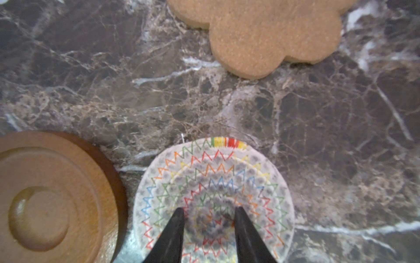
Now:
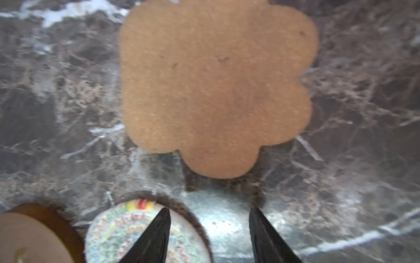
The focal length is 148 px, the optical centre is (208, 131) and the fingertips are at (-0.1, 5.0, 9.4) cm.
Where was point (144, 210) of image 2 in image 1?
[234, 148]
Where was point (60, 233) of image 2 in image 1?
[104, 168]
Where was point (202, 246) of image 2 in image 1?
[291, 200]
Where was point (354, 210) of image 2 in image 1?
out of view
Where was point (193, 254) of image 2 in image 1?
[280, 208]
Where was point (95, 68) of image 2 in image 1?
out of view
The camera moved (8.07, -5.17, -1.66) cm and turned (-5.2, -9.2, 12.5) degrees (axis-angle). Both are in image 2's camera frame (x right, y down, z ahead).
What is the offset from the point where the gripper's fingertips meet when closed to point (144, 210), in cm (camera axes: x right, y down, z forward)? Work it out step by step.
In image 1: (234, 148)
Lens distortion: small
Without the rotation = (234, 148) rotated by (5.2, 9.2, -12.5) degrees = (261, 126)
Shift in x = 261 - 144 = 117 px
Pixels from centre = 261 - 208 = 53 px
Depth = (focal length × move right - pixels from centre × move ahead) / shift = (148 × 8.07 - 53 × (-1.66)) / 117 = (1194.36 - (-87.98)) / 117 = 1282.34 / 117 = 11.0 cm
Right of the camera ≈ -4.7 cm
Down from the camera ≈ 5.4 cm
Offset = (right, down, depth) - fingertips = (-4.7, 5.4, 11.0) - (-0.1, 5.0, 9.4) = (-4.6, 0.4, 1.6) cm
If I closed now, would that point be between the fingertips? maybe
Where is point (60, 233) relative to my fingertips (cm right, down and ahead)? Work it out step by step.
In image 1: (104, 168)
Lens distortion: small
Without the rotation = (104, 168) rotated by (5.2, 9.2, -12.5) degrees = (145, 168)
Shift in x = 145 - 60 = 85 px
Pixels from centre = 145 - 208 = -63 px
Depth = (focal length × move right - pixels from centre × move ahead) / shift = (148 × 8.07 - (-63) × (-1.66)) / 85 = (1194.36 - 104.58) / 85 = 1089.78 / 85 = 12.8 cm
Right of the camera ≈ -12.9 cm
Down from the camera ≈ 8.3 cm
Offset = (right, down, depth) - fingertips = (-12.9, 8.3, 12.8) - (-0.1, 5.0, 9.4) = (-12.8, 3.3, 3.4) cm
If I closed now, would that point be between the fingertips? no
